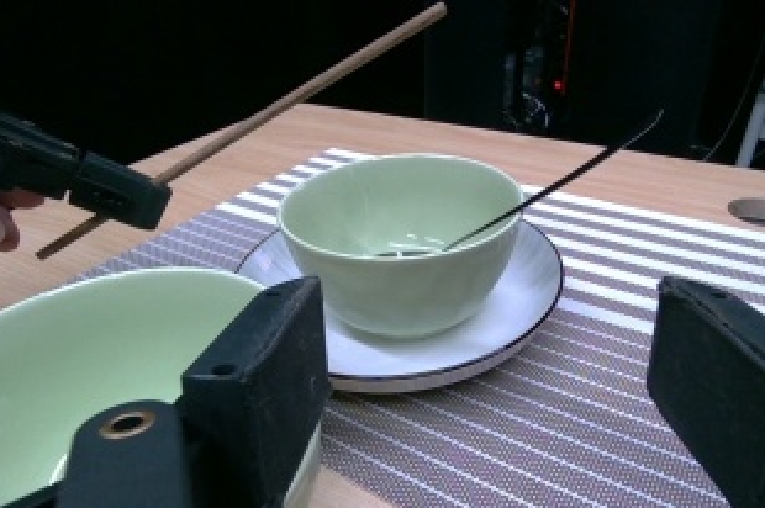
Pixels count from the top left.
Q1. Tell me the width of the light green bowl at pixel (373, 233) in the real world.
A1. roughly 0.099 m

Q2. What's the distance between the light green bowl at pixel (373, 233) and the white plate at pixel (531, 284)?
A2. Approximately 0.099 m.

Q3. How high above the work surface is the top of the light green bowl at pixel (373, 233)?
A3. It reaches 0.074 m.

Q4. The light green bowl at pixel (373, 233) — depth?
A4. Around 0.323 m.

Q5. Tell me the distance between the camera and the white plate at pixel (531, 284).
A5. 0.302 m, roughly.

